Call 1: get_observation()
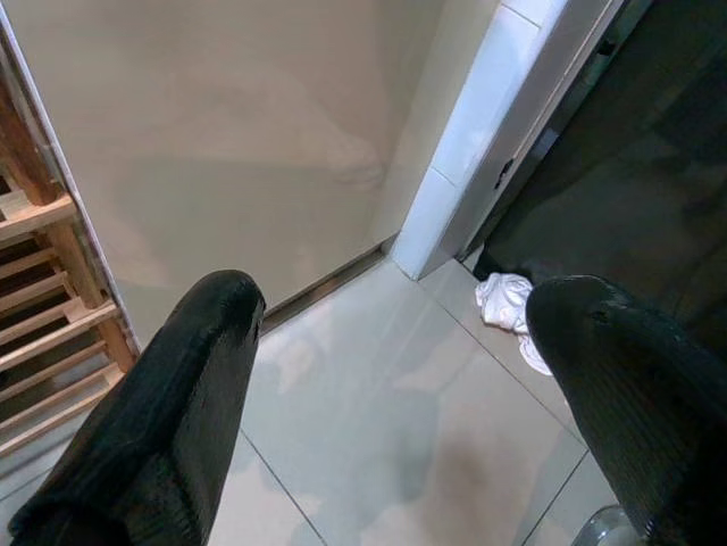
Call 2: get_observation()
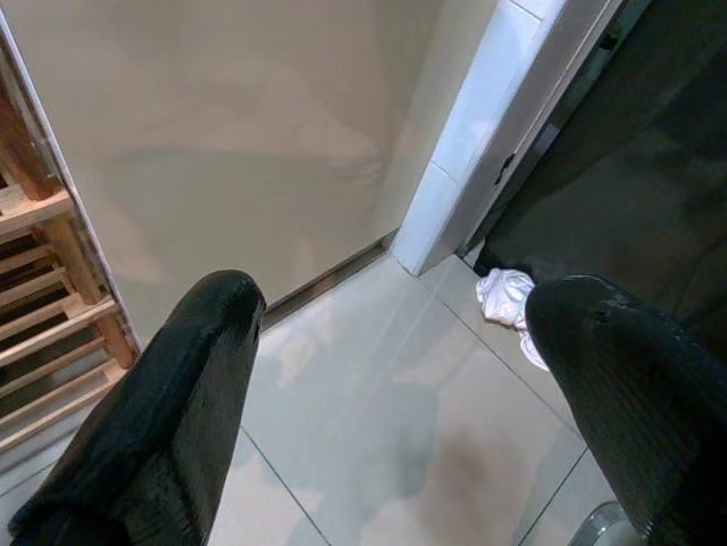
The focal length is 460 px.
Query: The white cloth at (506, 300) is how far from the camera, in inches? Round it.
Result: Its depth is about 40 in.
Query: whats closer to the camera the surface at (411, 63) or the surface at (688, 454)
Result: The surface at (688, 454) is closest.
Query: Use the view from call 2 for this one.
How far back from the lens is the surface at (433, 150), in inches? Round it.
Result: Around 33 in.
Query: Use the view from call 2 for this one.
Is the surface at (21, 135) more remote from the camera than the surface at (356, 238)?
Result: No
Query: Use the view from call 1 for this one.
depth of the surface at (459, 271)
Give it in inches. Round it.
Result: 44 in from the camera.
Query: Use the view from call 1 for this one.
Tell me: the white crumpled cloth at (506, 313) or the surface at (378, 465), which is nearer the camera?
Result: The surface at (378, 465) is the nearer one.
